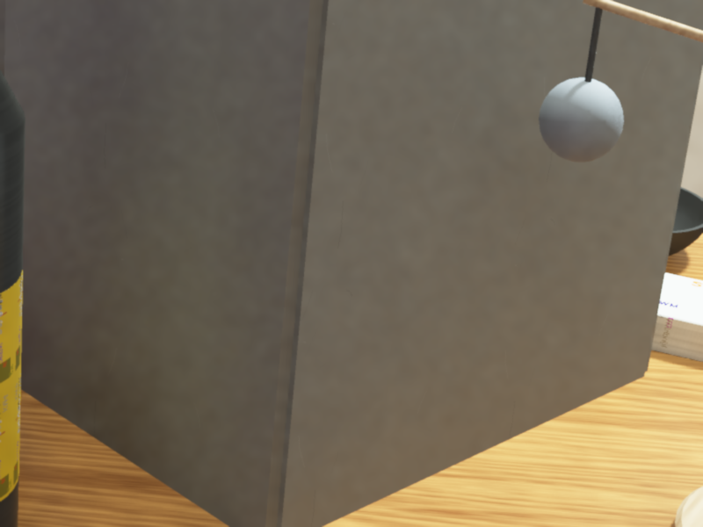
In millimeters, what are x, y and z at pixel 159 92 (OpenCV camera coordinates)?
(-98, -87, 909)

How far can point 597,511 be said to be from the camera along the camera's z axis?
100.2cm

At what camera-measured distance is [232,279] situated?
90.2cm

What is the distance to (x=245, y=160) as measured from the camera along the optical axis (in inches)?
34.39

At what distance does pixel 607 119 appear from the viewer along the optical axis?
88.7 cm

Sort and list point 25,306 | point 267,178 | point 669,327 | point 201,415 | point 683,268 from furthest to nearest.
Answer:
point 683,268
point 669,327
point 25,306
point 201,415
point 267,178

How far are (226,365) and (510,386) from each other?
0.204 m

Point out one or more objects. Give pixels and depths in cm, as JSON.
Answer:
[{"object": "ball", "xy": [581, 119], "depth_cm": 88.4}]

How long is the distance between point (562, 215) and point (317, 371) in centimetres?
19.7

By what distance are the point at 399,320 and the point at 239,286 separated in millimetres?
96

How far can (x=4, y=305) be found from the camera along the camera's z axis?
0.839 metres

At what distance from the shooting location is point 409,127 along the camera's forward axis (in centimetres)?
89.5

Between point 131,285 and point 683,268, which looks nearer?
point 131,285

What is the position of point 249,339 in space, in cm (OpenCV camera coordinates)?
(-5.2, 3.9, 90.4)

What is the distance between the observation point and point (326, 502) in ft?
3.138

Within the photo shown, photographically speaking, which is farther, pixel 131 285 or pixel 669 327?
pixel 669 327

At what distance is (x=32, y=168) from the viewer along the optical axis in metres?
1.006

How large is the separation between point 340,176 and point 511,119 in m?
0.130
